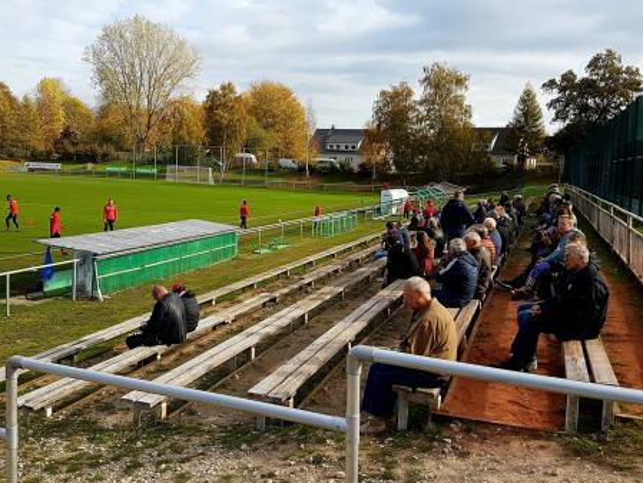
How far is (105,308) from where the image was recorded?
13.9 metres

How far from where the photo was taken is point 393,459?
4.85 m

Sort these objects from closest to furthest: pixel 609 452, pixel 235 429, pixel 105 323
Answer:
pixel 609 452 → pixel 235 429 → pixel 105 323

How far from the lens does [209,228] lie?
20.5m

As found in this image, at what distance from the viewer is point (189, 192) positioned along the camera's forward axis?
185 feet

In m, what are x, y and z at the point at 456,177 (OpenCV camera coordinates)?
(13.97, -6.70, 73.46)

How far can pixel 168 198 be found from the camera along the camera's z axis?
4863 centimetres

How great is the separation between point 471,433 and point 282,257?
16.2 m

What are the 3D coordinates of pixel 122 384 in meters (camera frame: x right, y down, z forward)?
(-0.86, 0.62, 3.00)

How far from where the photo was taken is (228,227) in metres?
21.3

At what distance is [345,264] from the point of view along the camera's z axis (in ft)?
56.0

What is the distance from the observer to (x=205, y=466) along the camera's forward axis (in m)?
5.00

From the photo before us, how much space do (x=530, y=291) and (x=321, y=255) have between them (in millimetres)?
10455

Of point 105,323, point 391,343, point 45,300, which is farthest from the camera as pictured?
point 45,300

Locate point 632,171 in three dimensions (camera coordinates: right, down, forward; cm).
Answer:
(858, -194, 1972)

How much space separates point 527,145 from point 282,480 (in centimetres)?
7598

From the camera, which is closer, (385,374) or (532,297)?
(385,374)

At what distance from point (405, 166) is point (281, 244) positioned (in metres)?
54.7

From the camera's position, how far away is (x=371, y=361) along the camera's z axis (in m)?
2.72

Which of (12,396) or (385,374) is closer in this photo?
(12,396)

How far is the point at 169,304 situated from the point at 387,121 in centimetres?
7126

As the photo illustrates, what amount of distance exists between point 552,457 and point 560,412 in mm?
1052

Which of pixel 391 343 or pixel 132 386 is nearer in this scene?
pixel 132 386
